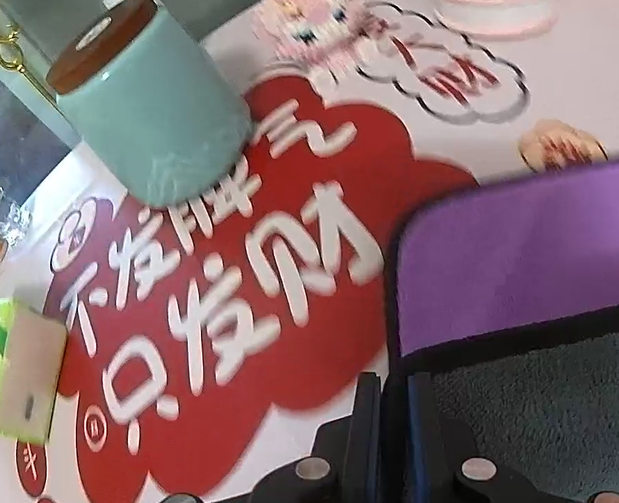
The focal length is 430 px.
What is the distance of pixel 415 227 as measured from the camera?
218 millimetres

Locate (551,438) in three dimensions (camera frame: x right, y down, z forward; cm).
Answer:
(9.1, 7.2, 13.4)

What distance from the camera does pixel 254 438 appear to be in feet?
0.681

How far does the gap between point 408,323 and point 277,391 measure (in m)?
0.077

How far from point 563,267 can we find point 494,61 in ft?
0.569

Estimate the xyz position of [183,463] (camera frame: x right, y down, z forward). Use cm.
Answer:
(-7.6, 11.8, 21.7)

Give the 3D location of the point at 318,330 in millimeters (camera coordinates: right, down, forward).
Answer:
(4, 41, 222)

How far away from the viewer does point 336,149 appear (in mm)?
280

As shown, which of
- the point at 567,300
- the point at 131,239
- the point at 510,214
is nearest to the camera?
the point at 567,300

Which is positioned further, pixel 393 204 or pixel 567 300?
pixel 393 204

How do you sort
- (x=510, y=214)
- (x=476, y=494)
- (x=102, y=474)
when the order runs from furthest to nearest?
1. (x=102, y=474)
2. (x=510, y=214)
3. (x=476, y=494)

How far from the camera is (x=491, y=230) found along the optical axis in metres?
0.201

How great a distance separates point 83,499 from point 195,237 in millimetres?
205

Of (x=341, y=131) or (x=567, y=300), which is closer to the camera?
(x=567, y=300)

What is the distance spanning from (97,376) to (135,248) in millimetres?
102

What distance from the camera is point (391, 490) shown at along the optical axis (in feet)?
0.354

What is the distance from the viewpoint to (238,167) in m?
0.311

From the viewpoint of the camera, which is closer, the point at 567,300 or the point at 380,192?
the point at 567,300

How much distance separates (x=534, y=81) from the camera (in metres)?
0.246

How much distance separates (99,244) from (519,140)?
0.335 m

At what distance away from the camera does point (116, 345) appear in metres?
0.280

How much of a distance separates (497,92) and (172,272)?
25.1 cm

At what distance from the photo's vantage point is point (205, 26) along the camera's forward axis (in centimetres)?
50.4
